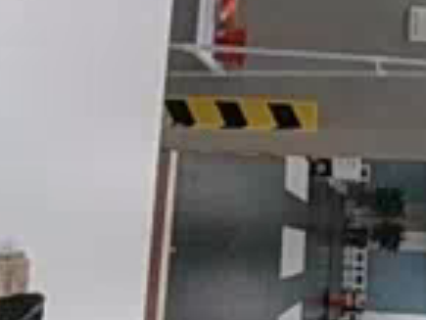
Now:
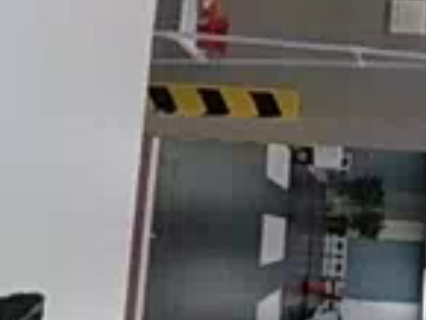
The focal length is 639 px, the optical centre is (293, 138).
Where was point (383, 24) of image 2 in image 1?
[402, 34]
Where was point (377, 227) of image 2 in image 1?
[398, 238]
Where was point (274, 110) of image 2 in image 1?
[293, 121]
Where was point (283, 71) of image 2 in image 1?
[302, 83]
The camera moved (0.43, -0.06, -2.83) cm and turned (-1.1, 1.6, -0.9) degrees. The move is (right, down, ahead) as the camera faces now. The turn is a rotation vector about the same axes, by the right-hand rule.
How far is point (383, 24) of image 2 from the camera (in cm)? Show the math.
Match in image 1: (402, 34)
Lens distortion: small
With the camera's turn undone = (402, 34) rotated by (1.1, -1.6, 0.9) degrees = (386, 23)
Parallax in x = 386 − 383 = 3 px, too small to triangulate
Estimated depth ≈ 223.8 cm
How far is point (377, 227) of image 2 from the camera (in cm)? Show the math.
Match in image 1: (398, 238)
Lens distortion: small
With the camera's turn undone = (398, 238) rotated by (1.1, -1.6, 0.9) degrees = (378, 227)
Parallax in x = 378 − 377 = 1 px, too small to triangulate
Estimated depth ≈ 1069.7 cm
